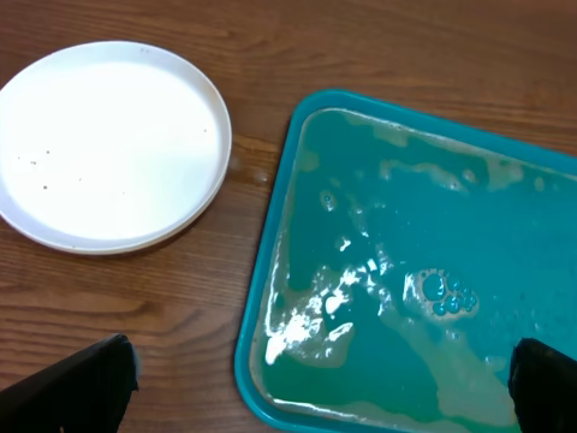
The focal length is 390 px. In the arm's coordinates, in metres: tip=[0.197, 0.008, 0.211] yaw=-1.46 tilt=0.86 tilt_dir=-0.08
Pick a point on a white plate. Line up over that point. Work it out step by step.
White plate: pixel (102, 140)
Spot straight below the gripper: (255, 366)
Error right in the image ≈ -0.141 m
Error up in the image ≈ 0.177 m
Image right, in the arm's axes = (cos(yaw), sin(yaw)) = (cos(-1.46), sin(-1.46)) = (0.111, -0.994)
Image up, in the arm's axes = (-sin(yaw), cos(yaw)) = (0.994, 0.111)
Move = error right × image right + error up × image up = -0.141 × (0.111, -0.994) + 0.177 × (0.994, 0.111) = (0.160, 0.160) m
Goal = tip + move = (0.197, 0.008) + (0.160, 0.160) = (0.357, 0.168) m
Length of the move = √(0.160² + 0.160²) = 0.226 m
Already lined up (within 0.02 m)? 0.226 ≥ 0.02, so no
